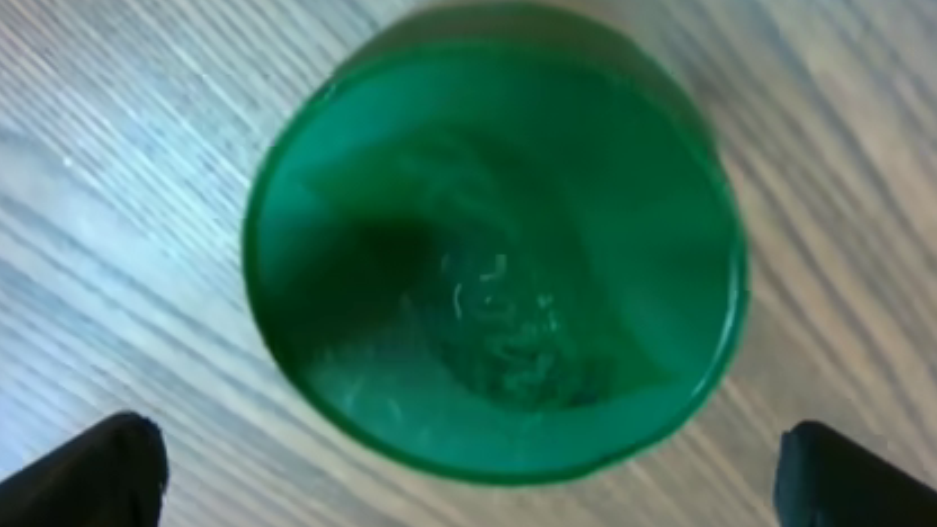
How far does the green lid sit to either side of the jaws? In cm, please. Positive means right.
Answer:
-0.6
To point my fingers straight at the green lid, up or down in my image?
Answer:
up
